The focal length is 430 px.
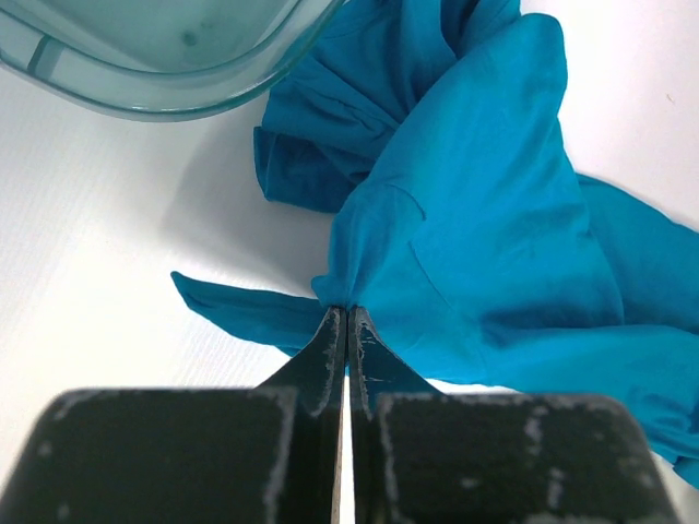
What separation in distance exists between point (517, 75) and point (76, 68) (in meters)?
0.226

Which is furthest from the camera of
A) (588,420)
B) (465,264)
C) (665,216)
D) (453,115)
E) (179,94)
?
(665,216)

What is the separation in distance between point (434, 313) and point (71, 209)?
0.217 meters

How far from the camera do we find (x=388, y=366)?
92 millimetres

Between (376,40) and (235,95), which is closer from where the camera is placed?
(235,95)

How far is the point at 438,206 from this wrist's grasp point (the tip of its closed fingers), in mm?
116

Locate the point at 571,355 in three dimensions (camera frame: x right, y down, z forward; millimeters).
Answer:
(159, 65, 299)

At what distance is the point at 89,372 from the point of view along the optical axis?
0.246m

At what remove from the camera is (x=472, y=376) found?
0.956 feet

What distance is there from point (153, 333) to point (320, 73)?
18.2 cm

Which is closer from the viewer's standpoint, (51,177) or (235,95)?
(235,95)

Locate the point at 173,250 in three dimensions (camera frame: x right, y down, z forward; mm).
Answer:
(-103, -8, 248)

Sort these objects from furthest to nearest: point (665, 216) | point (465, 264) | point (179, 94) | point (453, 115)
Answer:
point (665, 216) → point (465, 264) → point (453, 115) → point (179, 94)

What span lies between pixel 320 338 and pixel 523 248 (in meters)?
0.217

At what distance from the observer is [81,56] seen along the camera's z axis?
0.581ft

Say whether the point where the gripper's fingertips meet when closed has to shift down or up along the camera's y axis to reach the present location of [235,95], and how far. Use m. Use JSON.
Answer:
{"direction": "up", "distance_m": 0.089}

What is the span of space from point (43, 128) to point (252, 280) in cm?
13.6

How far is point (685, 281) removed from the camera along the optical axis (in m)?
0.326

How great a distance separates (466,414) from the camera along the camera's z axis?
0.032 m

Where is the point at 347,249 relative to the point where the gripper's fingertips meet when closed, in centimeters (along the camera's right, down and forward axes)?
(0.1, -2.3, 1.2)

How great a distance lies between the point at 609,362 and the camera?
1.017 feet

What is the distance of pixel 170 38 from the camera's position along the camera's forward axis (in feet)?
0.795

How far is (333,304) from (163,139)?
155 mm

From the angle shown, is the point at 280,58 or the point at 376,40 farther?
the point at 376,40

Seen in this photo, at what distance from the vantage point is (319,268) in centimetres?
26.7

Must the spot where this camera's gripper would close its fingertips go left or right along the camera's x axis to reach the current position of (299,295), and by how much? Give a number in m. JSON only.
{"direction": "left", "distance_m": 0.030}

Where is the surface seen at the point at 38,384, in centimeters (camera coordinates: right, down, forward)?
(-17.5, 6.8, 23.7)
